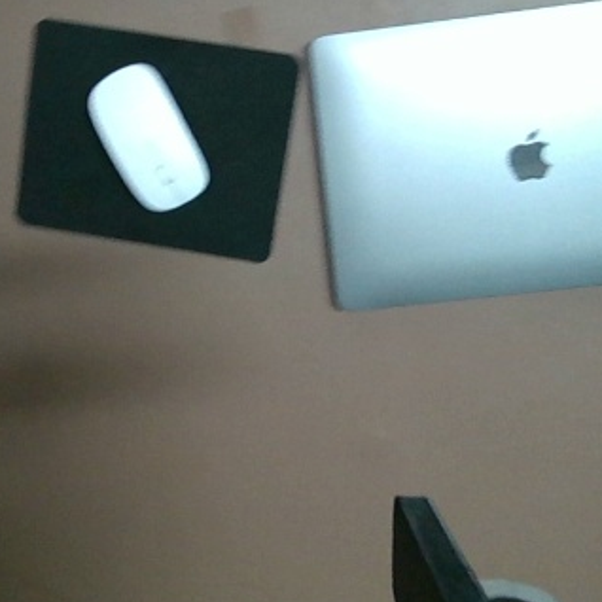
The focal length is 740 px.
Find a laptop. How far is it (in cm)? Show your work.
Location: (531, 150)
Edge pixels: (519, 12), (548, 289)
Apparent span = √((548 - 519)² + (289 - 12)²) = 279 px
True span ≈ 20.8 cm
Depth = focal length × true span / apparent span = 740 × 20.8 / 279 = 55.2 cm
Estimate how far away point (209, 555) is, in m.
0.62
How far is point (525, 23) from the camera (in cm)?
53.1
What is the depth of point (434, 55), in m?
0.54
